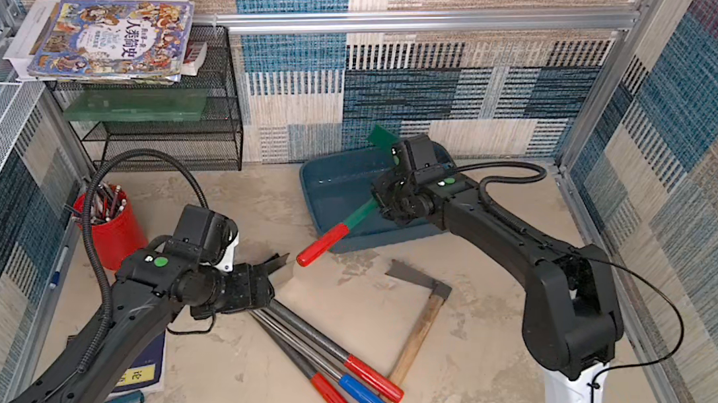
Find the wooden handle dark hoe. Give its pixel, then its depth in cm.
(440, 291), 98.2 cm
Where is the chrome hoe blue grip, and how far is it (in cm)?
(368, 399), 82.1 cm
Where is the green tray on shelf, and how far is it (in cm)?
(89, 104), 101.0 cm
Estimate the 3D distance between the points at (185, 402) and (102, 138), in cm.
65.7
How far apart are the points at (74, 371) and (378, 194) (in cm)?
58.4
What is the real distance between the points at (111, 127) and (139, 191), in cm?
16.0
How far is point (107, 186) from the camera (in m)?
0.968
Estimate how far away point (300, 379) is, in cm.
89.1
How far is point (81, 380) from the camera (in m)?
0.457
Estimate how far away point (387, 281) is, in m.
1.030
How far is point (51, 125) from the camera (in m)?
1.113
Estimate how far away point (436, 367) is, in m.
0.919
